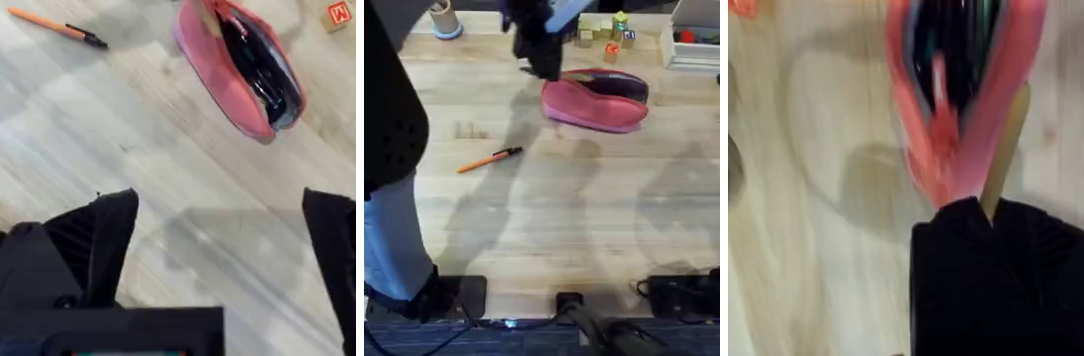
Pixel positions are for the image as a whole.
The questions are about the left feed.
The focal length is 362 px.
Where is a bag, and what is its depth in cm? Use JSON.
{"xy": [233, 83], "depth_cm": 47.4}
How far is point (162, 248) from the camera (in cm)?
52.5
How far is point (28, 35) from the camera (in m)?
0.519
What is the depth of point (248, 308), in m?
0.534
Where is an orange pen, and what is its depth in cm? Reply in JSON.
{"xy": [56, 27], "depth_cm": 51.5}
